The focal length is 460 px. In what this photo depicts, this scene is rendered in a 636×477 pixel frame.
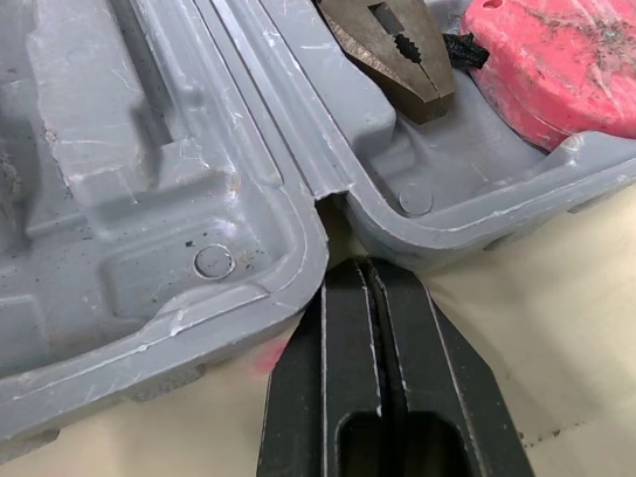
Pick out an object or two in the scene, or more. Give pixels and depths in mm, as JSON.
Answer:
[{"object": "red tape measure", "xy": [574, 48], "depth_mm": 106}]

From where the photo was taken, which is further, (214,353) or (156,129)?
(156,129)

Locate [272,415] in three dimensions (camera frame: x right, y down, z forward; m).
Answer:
(-0.006, 0.024, 0.061)

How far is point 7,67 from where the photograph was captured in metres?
0.117

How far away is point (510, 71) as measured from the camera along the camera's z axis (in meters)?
0.109

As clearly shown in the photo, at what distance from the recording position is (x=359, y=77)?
0.102m

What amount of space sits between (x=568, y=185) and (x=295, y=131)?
2.10 inches

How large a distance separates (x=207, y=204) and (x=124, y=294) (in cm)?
2.5

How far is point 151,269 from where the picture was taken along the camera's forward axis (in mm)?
95

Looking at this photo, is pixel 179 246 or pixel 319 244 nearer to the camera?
pixel 319 244

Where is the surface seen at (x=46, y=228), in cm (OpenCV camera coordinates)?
(-5.7, -0.2, 9.5)

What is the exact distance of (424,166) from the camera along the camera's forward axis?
109 millimetres

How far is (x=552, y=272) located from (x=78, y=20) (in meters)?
0.126

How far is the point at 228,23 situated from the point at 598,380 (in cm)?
11.7

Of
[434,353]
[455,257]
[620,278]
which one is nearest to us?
[434,353]

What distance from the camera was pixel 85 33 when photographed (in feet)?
0.340

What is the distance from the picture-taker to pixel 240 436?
86 mm

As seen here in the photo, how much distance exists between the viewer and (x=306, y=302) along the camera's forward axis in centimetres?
7.1
